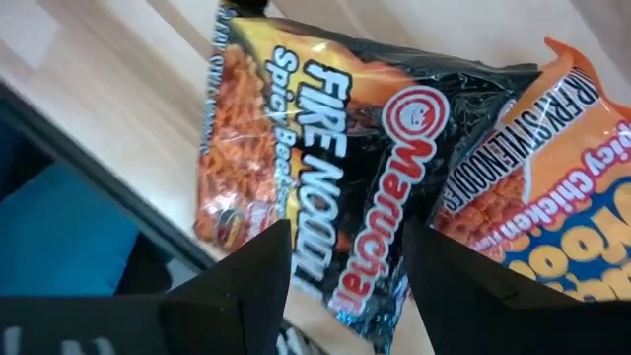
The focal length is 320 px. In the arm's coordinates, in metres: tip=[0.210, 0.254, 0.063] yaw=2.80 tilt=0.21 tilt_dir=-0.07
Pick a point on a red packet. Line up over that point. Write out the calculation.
Red packet: at (552, 197)
Spot straight below the gripper: (355, 217)
Offset right in the image ≈ 0.074 m
Offset up in the image ≈ 0.004 m
Image right, in the arm's axes = (cos(yaw), sin(yaw)) = (cos(2.80), sin(2.80)) = (-0.942, 0.335)
Image up, in the arm's axes = (-sin(yaw), cos(yaw)) = (-0.335, -0.942)
Move = offset right * image right + offset up * image up = 0.074 * (-0.942, 0.335) + 0.004 * (-0.335, -0.942) = (-0.071, 0.021) m
New position = tip + move = (0.210, 0.254) + (-0.071, 0.021) = (0.139, 0.275) m
Length of the move = sqrt((-0.071)^2 + 0.021^2) = 0.074 m
Already lined up (within 0.02 m)? 0.074 >= 0.02, so no
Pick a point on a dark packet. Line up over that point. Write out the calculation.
Dark packet: at (325, 148)
Spot straight below the gripper: (355, 217)
Offset right in the image ≈ -0.012 m
Offset up in the image ≈ 0.024 m
Image right, in the arm's axes = (cos(yaw), sin(yaw)) = (cos(2.80), sin(2.80)) = (-0.942, 0.335)
Image up, in the arm's axes = (-sin(yaw), cos(yaw)) = (-0.335, -0.942)
Move = offset right * image right + offset up * image up = -0.012 * (-0.942, 0.335) + 0.024 * (-0.335, -0.942) = (0.003, -0.027) m
New position = tip + move = (0.210, 0.254) + (0.003, -0.027) = (0.213, 0.227) m
Length of the move = sqrt(0.003^2 + (-0.027)^2) = 0.027 m
Already lined up (within 0.02 m)? 0.027 >= 0.02, so no
